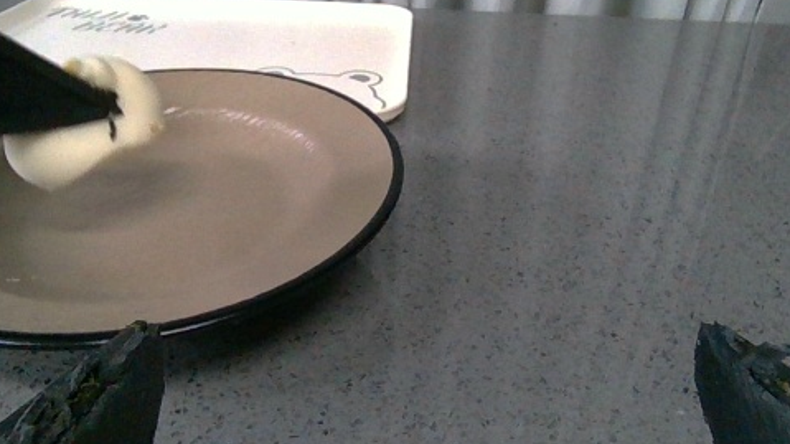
how far ahead of the gripper tips is the bun along its axis
=> 16.6 cm.
From the wrist camera view, how far is the plate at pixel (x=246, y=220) from the fingertips?
=> 21.5 cm.
